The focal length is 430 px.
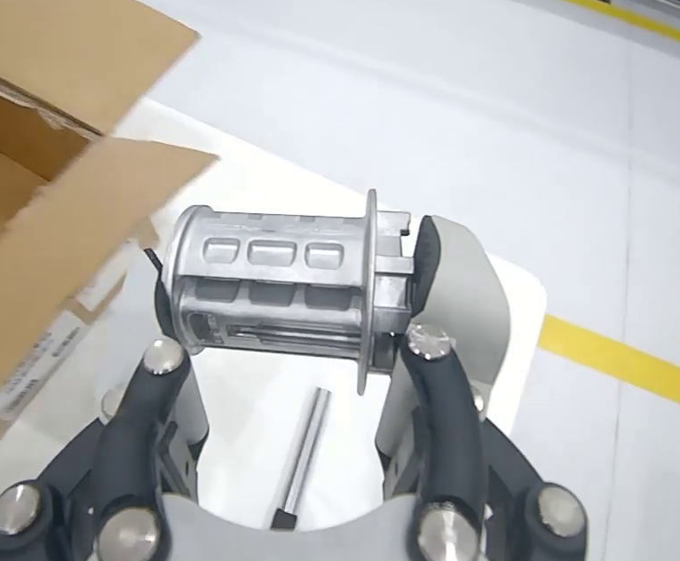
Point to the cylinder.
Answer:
(268, 294)

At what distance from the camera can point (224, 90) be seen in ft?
4.294

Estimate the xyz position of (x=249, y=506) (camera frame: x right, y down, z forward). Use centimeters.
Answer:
(-7.5, 18.4, 36.0)

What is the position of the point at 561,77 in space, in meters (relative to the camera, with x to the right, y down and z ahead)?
(0.829, -0.742, 1.565)

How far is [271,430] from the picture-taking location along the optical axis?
1.254 feet

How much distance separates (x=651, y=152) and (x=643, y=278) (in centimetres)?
53.2

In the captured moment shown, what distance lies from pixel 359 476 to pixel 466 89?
1.422 meters

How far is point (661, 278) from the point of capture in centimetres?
126.3

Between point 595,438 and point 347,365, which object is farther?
point 595,438

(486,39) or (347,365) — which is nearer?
(347,365)

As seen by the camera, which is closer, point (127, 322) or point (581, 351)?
point (127, 322)

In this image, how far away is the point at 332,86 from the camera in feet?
4.516

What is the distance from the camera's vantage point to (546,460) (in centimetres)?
101.0

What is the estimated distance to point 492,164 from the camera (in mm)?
1335

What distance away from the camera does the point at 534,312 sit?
45.4 centimetres

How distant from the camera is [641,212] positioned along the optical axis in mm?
1354

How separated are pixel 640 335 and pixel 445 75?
3.285ft

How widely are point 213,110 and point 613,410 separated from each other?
4.443ft
